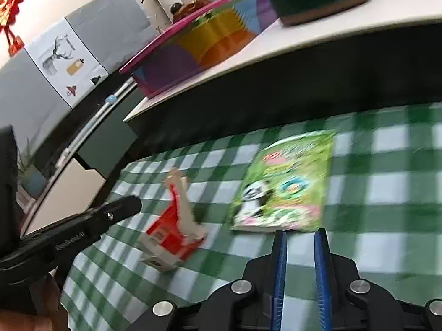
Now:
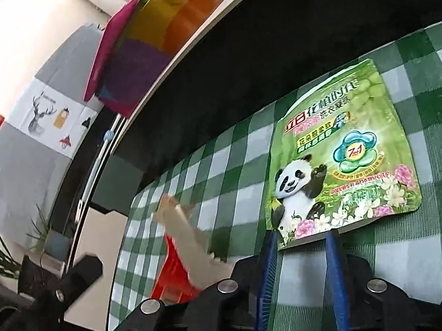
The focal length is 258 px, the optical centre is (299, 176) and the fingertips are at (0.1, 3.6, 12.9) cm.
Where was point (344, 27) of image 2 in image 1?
[326, 95]
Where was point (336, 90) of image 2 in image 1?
[302, 145]
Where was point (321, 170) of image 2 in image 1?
[270, 192]
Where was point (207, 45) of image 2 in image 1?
[231, 77]
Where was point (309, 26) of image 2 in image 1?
[304, 88]
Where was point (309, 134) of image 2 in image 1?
[274, 167]
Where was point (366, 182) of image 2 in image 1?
[291, 207]
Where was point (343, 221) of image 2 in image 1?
[269, 223]
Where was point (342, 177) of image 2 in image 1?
[279, 200]
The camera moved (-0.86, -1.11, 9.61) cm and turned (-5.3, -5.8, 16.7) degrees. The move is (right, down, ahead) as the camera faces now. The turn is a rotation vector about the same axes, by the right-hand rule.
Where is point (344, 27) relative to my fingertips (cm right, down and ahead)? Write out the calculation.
Same point in image 1: (326, 95)
Lens distortion: too large to triangulate
Estimated depth ≈ 16.5 cm
Right of the camera ≈ 3.3 cm
Down from the camera ≈ -11.0 cm
From the fingertips = (right, down, depth) − fingertips = (3.3, -11.0, 16.5) − (0.1, 3.6, 12.9) = (3.2, -14.6, 3.6) cm
Would closing now pinch that exact spot? no
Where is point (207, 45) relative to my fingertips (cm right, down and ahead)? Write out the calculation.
Same point in image 1: (231, 77)
Lens distortion: too large to triangulate
Estimated depth ≈ 18.8 cm
Right of the camera ≈ -7.8 cm
Down from the camera ≈ -11.0 cm
From the fingertips = (right, down, depth) − fingertips = (-7.8, -11.0, 18.8) − (0.1, 3.6, 12.9) = (-7.9, -14.6, 5.9) cm
Would closing now pinch that exact spot? no
